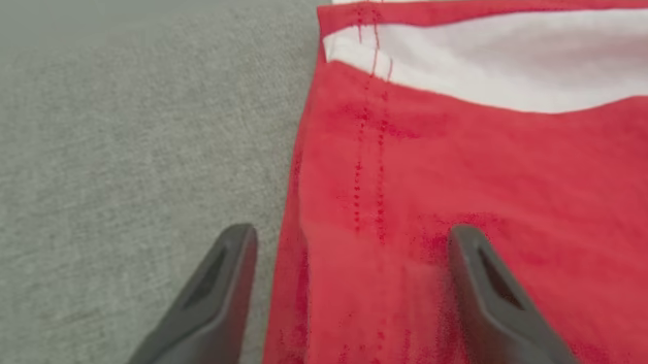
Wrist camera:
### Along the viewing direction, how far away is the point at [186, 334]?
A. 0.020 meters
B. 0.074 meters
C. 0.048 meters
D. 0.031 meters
B

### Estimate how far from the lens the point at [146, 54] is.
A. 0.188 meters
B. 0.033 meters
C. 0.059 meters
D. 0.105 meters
A

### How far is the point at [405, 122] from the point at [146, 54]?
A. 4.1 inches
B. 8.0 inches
A

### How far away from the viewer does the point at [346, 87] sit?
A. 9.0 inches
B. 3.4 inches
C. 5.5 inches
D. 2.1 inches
C

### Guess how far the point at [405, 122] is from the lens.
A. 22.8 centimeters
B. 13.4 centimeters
B

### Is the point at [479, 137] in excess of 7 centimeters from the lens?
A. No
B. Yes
B

